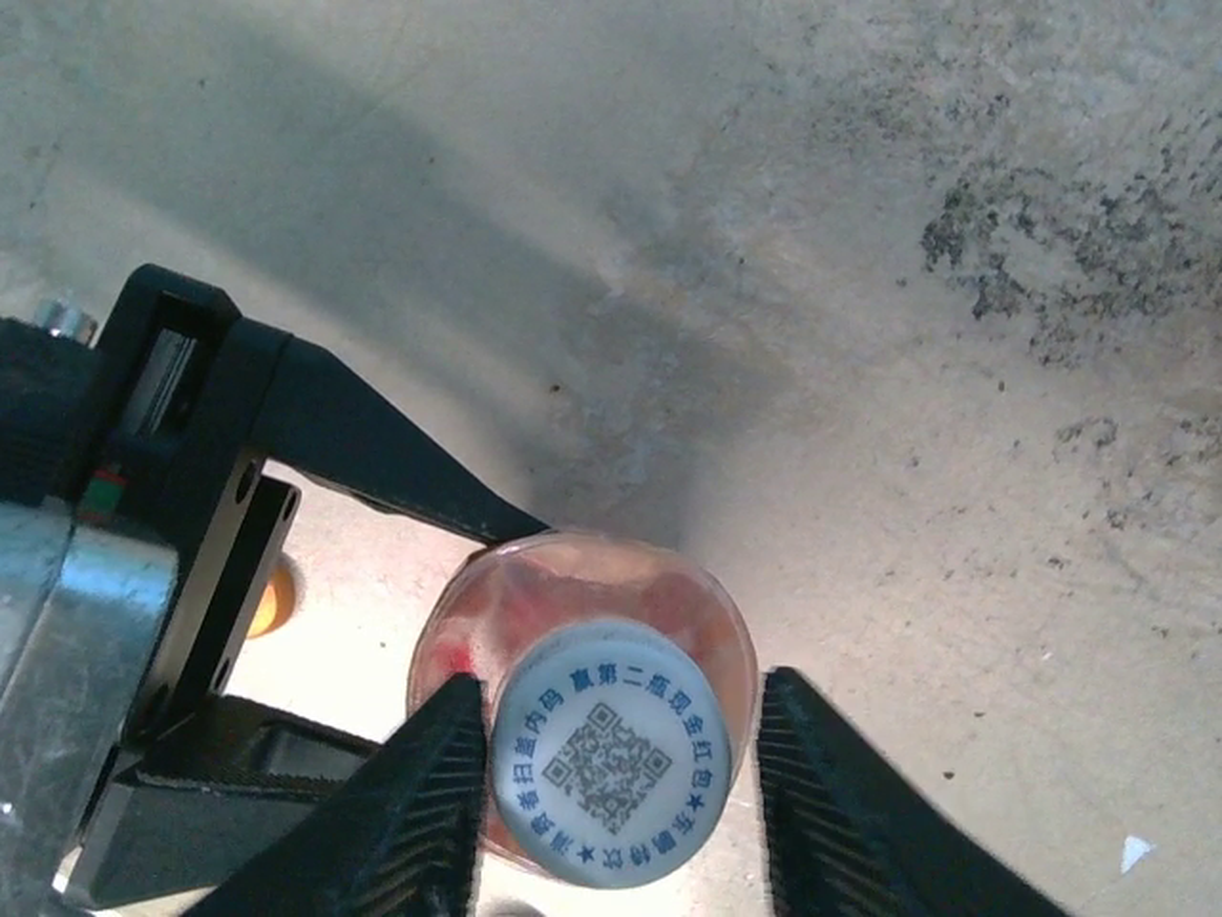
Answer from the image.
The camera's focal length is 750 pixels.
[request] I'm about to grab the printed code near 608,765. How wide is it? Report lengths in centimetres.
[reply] 1.2
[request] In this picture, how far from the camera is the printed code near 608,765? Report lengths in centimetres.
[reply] 8.9
